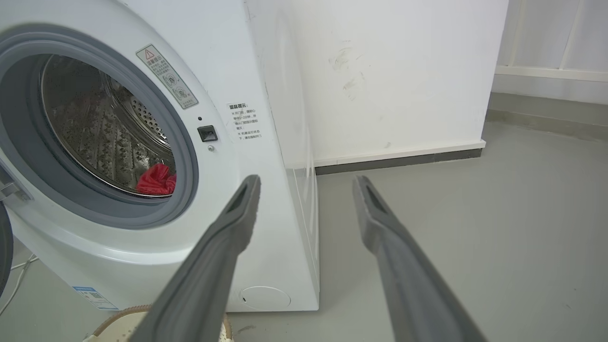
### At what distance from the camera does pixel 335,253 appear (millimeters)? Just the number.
694

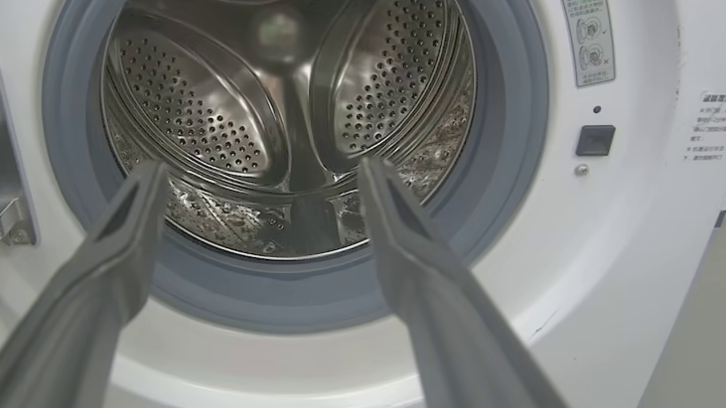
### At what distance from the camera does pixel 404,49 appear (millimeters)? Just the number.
712

